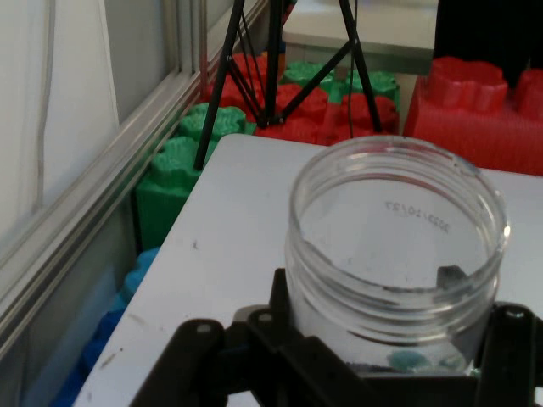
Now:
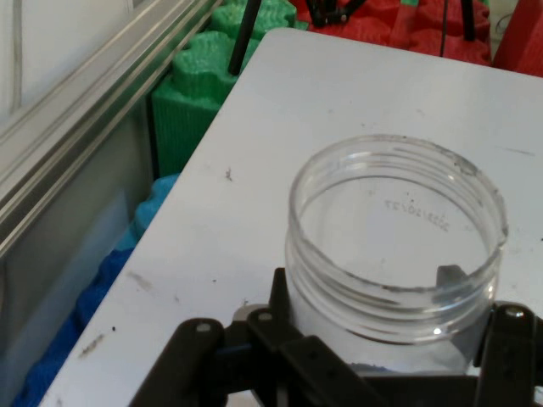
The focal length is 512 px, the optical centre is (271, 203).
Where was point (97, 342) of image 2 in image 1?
[111, 358]
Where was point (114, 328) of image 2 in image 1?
[121, 349]
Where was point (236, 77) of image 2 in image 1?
[200, 171]
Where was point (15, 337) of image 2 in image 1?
[31, 388]
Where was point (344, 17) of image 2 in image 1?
[281, 120]
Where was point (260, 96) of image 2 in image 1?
[217, 187]
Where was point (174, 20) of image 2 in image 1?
[151, 132]
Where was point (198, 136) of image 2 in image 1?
[173, 217]
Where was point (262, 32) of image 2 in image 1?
[219, 135]
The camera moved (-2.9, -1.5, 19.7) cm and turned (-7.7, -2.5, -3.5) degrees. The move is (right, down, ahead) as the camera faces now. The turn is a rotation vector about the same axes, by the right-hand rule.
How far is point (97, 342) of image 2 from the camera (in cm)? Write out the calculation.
Same point in image 1: (111, 358)
Lens distortion: small
Corrected for the turn = (111, 358) rotated by (7.7, 2.5, 3.5) degrees = (133, 275)
Shift in y = 275 - 342 = -67 px
Pixels from centre = 275 - 203 = 72 px
Depth = (focal length × move down - pixels from centre × move ahead) / shift = (512 × (-1.5) - 72 × 19.7) / (-67) = (-768 - 1418.4) / (-67) = -2186.4 / (-67) = 32.6 cm
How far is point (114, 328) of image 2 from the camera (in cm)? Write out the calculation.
Same point in image 1: (121, 349)
Lens distortion: small
Corrected for the turn = (121, 349) rotated by (7.7, 2.5, 3.5) degrees = (142, 267)
Shift in y = 267 - 328 = -61 px
Pixels from centre = 267 - 203 = 64 px
Depth = (focal length × move down - pixels from centre × move ahead) / shift = (512 × (-1.5) - 64 × 19.7) / (-61) = (-768 - 1260.8) / (-61) = -2028.8 / (-61) = 33.3 cm
